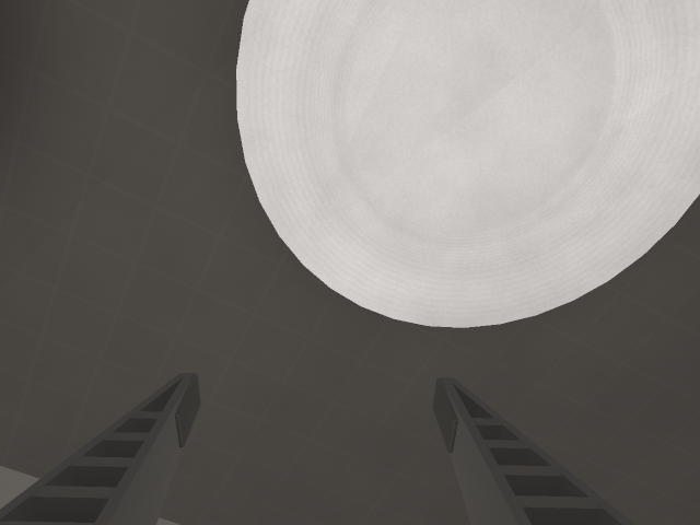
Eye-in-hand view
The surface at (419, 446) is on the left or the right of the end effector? right
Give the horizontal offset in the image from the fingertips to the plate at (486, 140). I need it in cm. 5.8 to the right
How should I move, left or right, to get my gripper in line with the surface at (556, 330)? right
